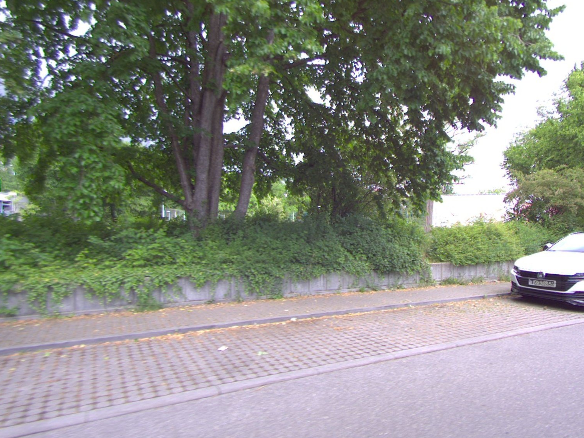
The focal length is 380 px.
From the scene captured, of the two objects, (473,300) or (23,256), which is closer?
(23,256)

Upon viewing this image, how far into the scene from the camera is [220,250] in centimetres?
738

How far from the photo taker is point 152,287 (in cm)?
651

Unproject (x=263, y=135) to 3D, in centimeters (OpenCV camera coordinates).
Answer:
(-91, -256, 1236)

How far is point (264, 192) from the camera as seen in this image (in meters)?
13.9

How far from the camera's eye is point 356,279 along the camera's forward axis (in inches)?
325

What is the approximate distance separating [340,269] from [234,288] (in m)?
2.32

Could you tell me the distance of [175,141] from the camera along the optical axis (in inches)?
381

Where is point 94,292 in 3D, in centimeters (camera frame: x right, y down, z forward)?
(-301, 108, 602)

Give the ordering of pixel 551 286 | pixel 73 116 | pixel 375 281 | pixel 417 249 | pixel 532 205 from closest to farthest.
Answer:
pixel 73 116
pixel 551 286
pixel 375 281
pixel 417 249
pixel 532 205

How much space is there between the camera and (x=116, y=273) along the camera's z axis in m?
6.28

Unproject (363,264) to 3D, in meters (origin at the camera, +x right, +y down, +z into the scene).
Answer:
(1.59, 0.95, 8.34)

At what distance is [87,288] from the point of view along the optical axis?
616cm

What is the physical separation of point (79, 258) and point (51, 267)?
0.41m

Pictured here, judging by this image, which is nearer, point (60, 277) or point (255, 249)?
point (60, 277)

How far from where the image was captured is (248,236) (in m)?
8.49

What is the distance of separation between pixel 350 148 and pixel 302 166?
1976mm

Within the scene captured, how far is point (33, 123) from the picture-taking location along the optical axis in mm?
10497

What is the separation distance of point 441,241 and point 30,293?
896 cm

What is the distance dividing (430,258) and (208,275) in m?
5.50

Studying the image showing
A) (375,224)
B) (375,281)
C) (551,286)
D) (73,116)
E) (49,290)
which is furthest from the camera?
(375,224)

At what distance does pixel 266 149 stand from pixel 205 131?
4.22 meters

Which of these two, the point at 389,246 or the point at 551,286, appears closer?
the point at 551,286
